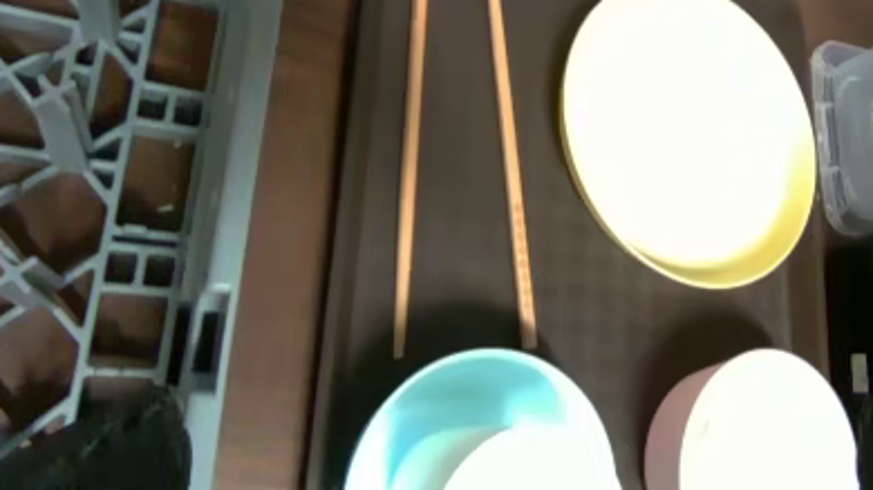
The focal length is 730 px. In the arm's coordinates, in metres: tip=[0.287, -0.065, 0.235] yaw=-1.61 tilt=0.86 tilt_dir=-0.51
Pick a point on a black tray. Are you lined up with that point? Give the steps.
Black tray: at (634, 330)
Where the gripper would land if lowered vertically: (243, 397)
Error right in the picture ≈ 0.196 m
Error up in the picture ≈ 0.035 m
Picture right, in the arm's axes = (cos(yaw), sin(yaw)) = (cos(-1.61), sin(-1.61)) = (-0.039, -0.999)
Picture up, in the arm's axes = (-sin(yaw), cos(yaw)) = (0.999, -0.039)
Move = error right × picture right + error up × picture up = 0.196 × (-0.039, -0.999) + 0.035 × (0.999, -0.039) = (0.027, -0.197) m
New position = tip + move = (0.287, -0.065) + (0.027, -0.197) = (0.314, -0.262) m
Distance to move = √(0.027² + (-0.197)²) = 0.199 m
Lined up (within 0.02 m)? 0.199 ≥ 0.02, so no
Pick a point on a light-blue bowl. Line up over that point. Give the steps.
Light-blue bowl: at (484, 392)
Where the gripper would land if lowered vertically: (243, 397)
Error right in the picture ≈ 0.094 m
Error up in the picture ≈ 0.003 m
Picture right, in the arm's axes = (cos(yaw), sin(yaw)) = (cos(-1.61), sin(-1.61)) = (-0.039, -0.999)
Picture up, in the arm's axes = (-sin(yaw), cos(yaw)) = (0.999, -0.039)
Move = error right × picture right + error up × picture up = 0.094 × (-0.039, -0.999) + 0.003 × (0.999, -0.039) = (-0.001, -0.094) m
New position = tip + move = (0.287, -0.065) + (-0.001, -0.094) = (0.286, -0.159) m
Distance to move = √((-0.001)² + (-0.094)²) = 0.094 m
Lined up to begin with (within 0.02 m)? 0.094 ≥ 0.02, so no
